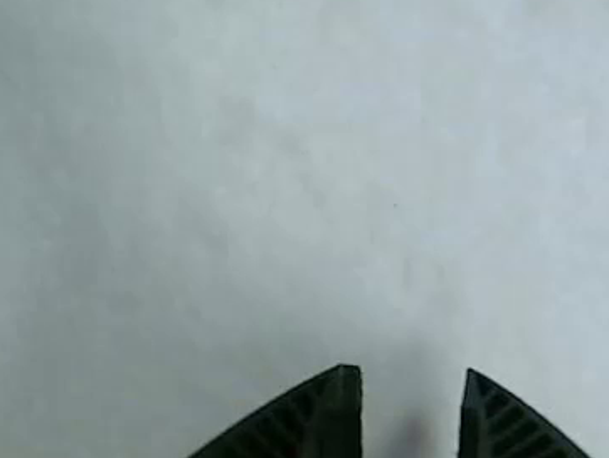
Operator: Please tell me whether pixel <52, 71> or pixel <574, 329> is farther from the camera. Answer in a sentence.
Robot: Pixel <52, 71> is further.
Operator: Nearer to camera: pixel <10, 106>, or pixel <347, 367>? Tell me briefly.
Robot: Pixel <347, 367>, it seems.
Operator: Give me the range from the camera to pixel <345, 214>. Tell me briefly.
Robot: 141 mm or so.
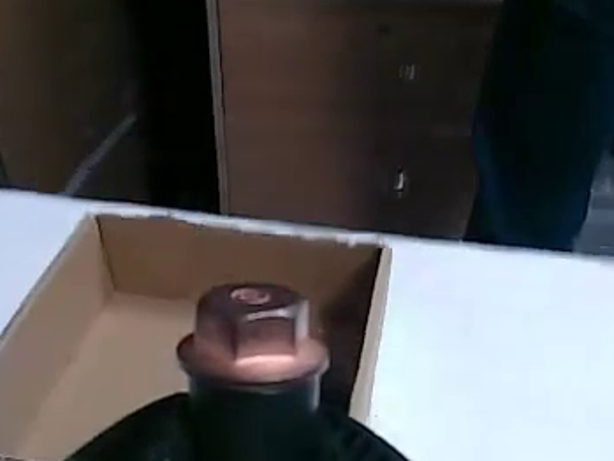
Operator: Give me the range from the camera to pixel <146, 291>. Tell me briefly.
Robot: 417 mm or so.
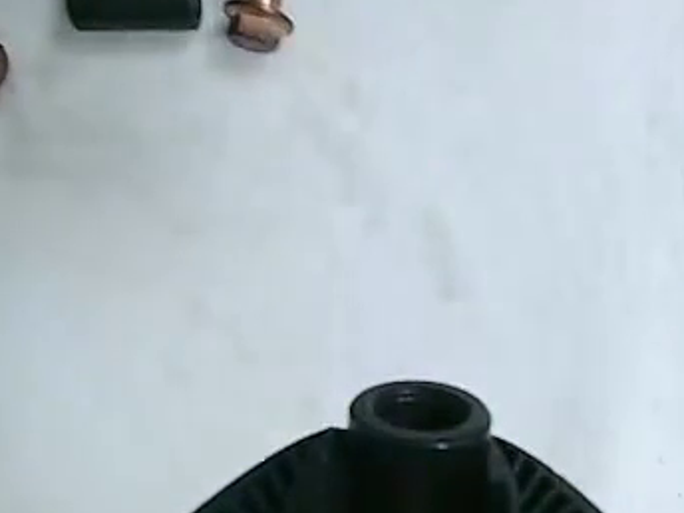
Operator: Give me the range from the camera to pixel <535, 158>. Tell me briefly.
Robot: 267 mm or so.
